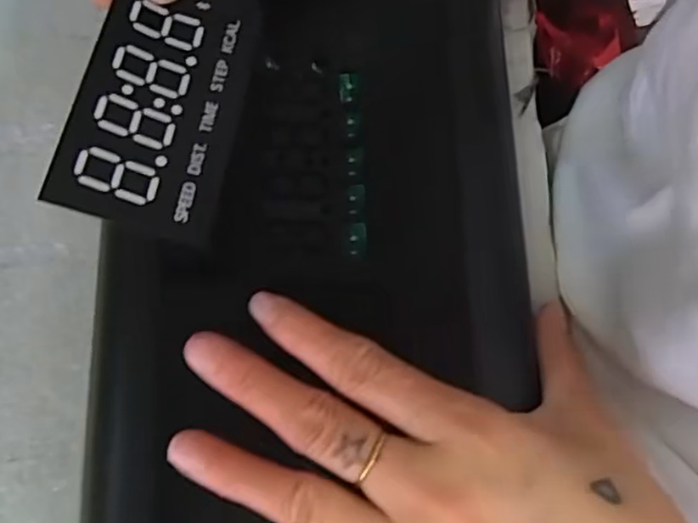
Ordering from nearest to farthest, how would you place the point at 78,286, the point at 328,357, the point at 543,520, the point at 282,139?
the point at 543,520 → the point at 328,357 → the point at 282,139 → the point at 78,286

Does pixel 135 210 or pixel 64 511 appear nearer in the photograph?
pixel 135 210

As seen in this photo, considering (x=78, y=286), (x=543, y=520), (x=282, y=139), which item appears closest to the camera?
(x=543, y=520)

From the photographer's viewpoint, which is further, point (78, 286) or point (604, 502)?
point (78, 286)

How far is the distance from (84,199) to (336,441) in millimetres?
103

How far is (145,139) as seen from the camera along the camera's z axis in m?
0.195

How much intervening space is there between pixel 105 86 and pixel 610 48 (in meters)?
0.795

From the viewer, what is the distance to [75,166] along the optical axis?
18.4cm

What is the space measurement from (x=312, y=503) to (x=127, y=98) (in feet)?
0.445

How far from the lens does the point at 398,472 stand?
7.77 inches

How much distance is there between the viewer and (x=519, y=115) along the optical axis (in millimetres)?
295

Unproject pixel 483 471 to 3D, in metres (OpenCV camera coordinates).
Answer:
(0.037, 0.059, 0.191)

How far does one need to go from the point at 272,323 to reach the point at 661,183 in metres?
0.155

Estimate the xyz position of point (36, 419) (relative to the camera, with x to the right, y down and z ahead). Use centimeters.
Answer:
(-12.4, 6.3, 25.7)

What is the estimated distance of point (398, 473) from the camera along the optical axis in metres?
0.197

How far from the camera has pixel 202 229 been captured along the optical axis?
7.61 inches

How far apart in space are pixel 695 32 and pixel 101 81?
0.583 ft

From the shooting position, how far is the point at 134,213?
187mm

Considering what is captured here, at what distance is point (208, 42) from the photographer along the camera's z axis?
8.30 inches

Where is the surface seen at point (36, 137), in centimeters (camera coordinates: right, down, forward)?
(-14.0, -5.5, 27.9)

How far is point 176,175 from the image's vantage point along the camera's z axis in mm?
196

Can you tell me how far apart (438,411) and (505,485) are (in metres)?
0.026

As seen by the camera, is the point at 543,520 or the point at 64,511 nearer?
the point at 543,520
